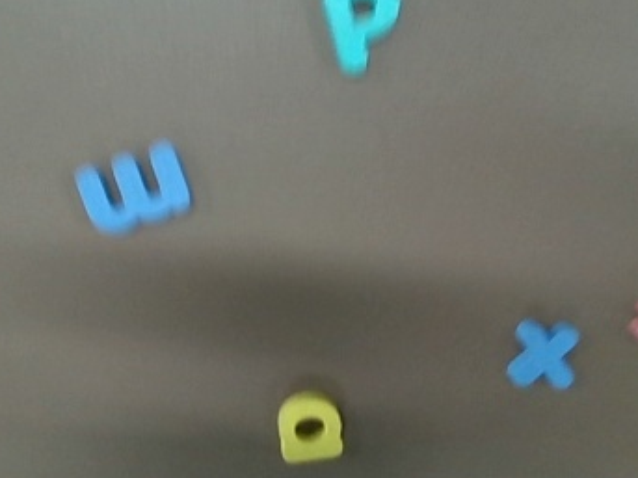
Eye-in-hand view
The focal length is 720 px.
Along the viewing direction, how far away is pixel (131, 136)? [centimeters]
Its depth is about 25.3 centimeters.
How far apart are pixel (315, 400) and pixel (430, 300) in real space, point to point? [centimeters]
Best guess: 5.8 centimeters.
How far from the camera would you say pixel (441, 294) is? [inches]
11.0 inches from the camera.
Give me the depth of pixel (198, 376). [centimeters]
Around 27.3 centimeters.
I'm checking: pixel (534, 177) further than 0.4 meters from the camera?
nope
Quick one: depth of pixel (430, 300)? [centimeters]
Somewhere near 27.9 centimeters.
